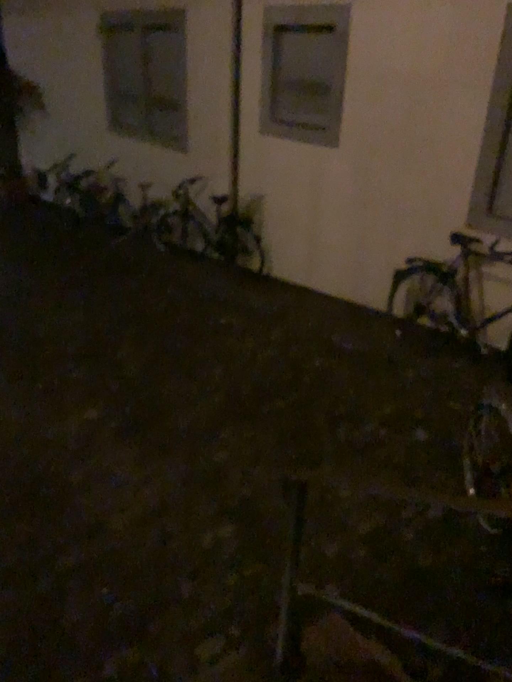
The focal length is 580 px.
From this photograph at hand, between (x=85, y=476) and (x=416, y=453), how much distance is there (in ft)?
6.30

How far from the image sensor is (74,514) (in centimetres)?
297

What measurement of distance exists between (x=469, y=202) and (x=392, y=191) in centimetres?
70

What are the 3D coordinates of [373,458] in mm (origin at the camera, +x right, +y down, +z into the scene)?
(693, 730, 3379)

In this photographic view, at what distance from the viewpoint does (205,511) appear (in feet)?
9.87

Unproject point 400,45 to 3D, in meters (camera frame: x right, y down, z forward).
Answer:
(1.14, -2.26, 4.52)

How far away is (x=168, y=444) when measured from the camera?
356 centimetres

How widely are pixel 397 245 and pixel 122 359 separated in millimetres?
2511

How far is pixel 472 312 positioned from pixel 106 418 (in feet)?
9.67

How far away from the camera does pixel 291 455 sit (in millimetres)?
3451

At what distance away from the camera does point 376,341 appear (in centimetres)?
485

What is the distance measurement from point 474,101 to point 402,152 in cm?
69

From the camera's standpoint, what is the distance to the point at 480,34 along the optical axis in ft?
13.2

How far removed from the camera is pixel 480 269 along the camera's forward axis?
4.52 meters

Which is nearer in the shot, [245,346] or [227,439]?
[227,439]

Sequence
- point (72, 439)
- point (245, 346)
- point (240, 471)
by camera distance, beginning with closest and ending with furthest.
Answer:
point (240, 471)
point (72, 439)
point (245, 346)

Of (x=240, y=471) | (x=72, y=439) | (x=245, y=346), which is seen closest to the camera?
(x=240, y=471)

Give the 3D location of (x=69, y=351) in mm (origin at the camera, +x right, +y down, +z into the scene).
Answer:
(-1512, 148, 4707)

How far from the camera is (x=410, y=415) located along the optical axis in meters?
3.83

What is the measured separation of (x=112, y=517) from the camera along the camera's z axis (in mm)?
2957

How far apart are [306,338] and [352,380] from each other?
76 cm

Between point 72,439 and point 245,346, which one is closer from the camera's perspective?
point 72,439
